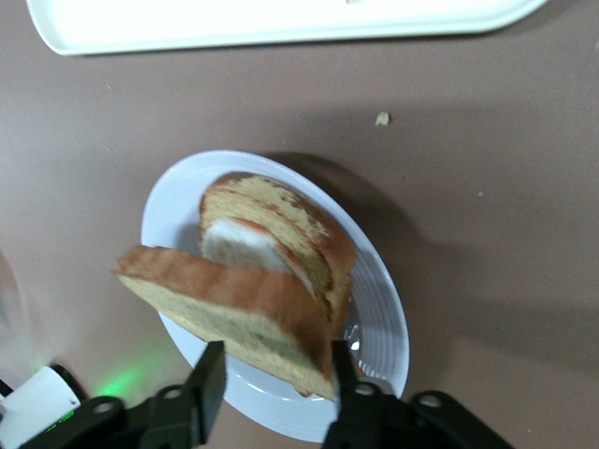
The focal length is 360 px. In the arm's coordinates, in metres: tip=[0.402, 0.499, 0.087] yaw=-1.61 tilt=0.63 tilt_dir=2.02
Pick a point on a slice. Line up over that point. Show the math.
Slice: at (234, 309)
Spot straight below the gripper: (277, 357)
Gap right in the image ≈ -0.008 m
Gap up in the image ≈ 0.033 m
Image right, in the arm's axes = (cos(yaw), sin(yaw)) = (cos(-1.61), sin(-1.61)) = (-0.039, -0.999)
Image up, in the arm's axes = (-sin(yaw), cos(yaw)) = (0.999, -0.039)
Move = gap right × image right + gap up × image up = -0.008 × (-0.039, -0.999) + 0.033 × (0.999, -0.039) = (0.033, 0.007) m
New position = tip + move = (0.402, 0.499) + (0.033, 0.007) = (0.435, 0.506) m
Distance to move = √(0.033² + 0.007²) = 0.034 m
Lined up to begin with (within 0.02 m)? 0.034 ≥ 0.02, so no
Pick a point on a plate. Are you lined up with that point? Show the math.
Plate: at (384, 309)
Spot straight below the gripper: (277, 357)
Gap right in the image ≈ 0.029 m
Gap up in the image ≈ 0.003 m
Image right, in the arm's axes = (cos(yaw), sin(yaw)) = (cos(-1.61), sin(-1.61)) = (-0.039, -0.999)
Image up, in the arm's axes = (-sin(yaw), cos(yaw)) = (0.999, -0.039)
Move = gap right × image right + gap up × image up = 0.029 × (-0.039, -0.999) + 0.003 × (0.999, -0.039) = (0.002, -0.029) m
New position = tip + move = (0.402, 0.499) + (0.002, -0.029) = (0.404, 0.470) m
Distance to move = √(0.002² + (-0.029)²) = 0.029 m
Lined up (within 0.02 m)? 0.029 ≥ 0.02, so no
